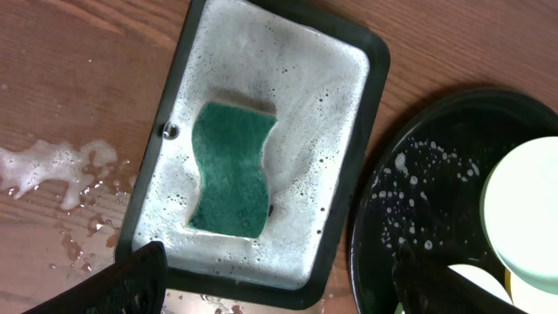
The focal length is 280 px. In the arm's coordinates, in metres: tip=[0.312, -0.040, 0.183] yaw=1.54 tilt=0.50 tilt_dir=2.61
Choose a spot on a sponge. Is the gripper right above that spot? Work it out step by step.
Sponge: at (232, 170)
Going straight down, the gripper lands at: (233, 192)
Gap right in the picture ≈ -0.002 m
Gap up in the picture ≈ 0.019 m
Picture right, in the arm's axes = (cos(yaw), sin(yaw)) = (cos(1.54), sin(1.54)) = (0.031, 1.000)
Picture up, in the arm's axes = (-sin(yaw), cos(yaw)) = (-1.000, 0.031)
Move = gap right × picture right + gap up × picture up = -0.002 × (0.031, 1.000) + 0.019 × (-1.000, 0.031) = (-0.019, -0.001) m
Target = tip + move = (0.312, -0.040) + (-0.019, -0.001) = (0.293, -0.041) m
Length of the move = √((-0.019)² + (-0.001)²) = 0.019 m
Lined up (within 0.02 m)? 0.019 < 0.02, so yes
